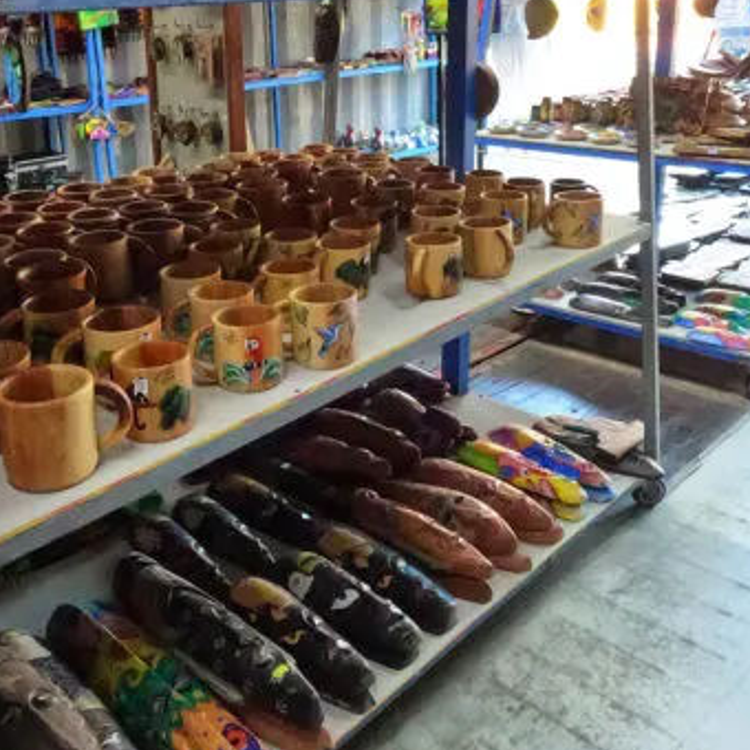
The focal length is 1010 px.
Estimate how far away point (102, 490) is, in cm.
81.8
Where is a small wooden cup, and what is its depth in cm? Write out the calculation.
Pixel: (155, 389)
Opposite edges: (146, 343), (166, 440)
Apparent span = √((166 − 146)² + (440 − 343)²) = 99 px
Actual span ≈ 8.6 cm
Depth = focal length × actual span ÷ apparent span = 1010 × 8.6 ÷ 99 = 87.7 cm
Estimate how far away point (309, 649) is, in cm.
115.9
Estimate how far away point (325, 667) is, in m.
1.14
